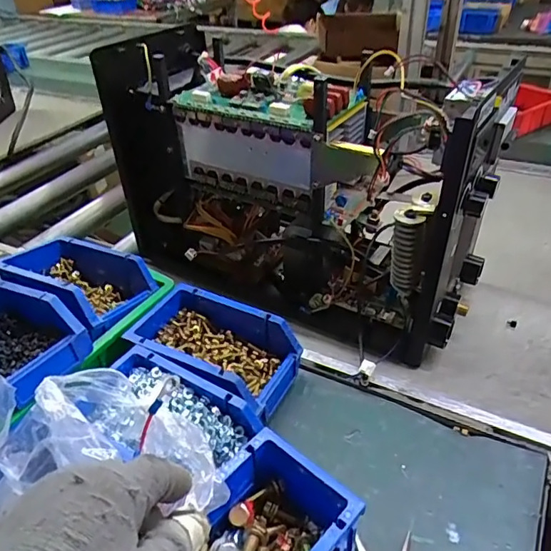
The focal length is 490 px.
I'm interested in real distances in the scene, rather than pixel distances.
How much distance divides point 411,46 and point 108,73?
0.556 m

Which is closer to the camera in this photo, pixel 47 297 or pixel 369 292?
pixel 47 297

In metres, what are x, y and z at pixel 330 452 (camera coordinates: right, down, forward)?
(0.053, 0.170, 0.469)

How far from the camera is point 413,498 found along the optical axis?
0.433m

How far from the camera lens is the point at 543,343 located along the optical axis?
1.928ft

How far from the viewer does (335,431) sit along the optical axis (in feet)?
1.600

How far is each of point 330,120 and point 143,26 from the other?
1.992m

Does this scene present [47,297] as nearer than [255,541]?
No

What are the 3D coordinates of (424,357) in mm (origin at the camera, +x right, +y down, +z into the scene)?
(172, 95, 566)

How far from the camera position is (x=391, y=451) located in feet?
1.538

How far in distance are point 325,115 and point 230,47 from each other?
155.3 cm

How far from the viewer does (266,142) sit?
569 mm

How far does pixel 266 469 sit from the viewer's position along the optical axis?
1.341 feet

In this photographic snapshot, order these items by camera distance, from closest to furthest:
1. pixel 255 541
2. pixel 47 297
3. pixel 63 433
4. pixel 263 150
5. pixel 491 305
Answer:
pixel 63 433 → pixel 255 541 → pixel 47 297 → pixel 263 150 → pixel 491 305

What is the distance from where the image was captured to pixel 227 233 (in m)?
0.667

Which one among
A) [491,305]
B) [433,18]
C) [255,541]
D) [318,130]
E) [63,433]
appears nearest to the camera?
[63,433]

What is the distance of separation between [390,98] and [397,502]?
0.415m

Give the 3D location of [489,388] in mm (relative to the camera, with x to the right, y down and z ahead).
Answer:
(238, 126, 543)

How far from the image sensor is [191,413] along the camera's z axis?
0.435 meters

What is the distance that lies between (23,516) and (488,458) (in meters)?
0.404

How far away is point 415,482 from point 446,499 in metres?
0.028

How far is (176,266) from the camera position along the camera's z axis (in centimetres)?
72.7

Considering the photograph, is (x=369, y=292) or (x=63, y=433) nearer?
(x=63, y=433)
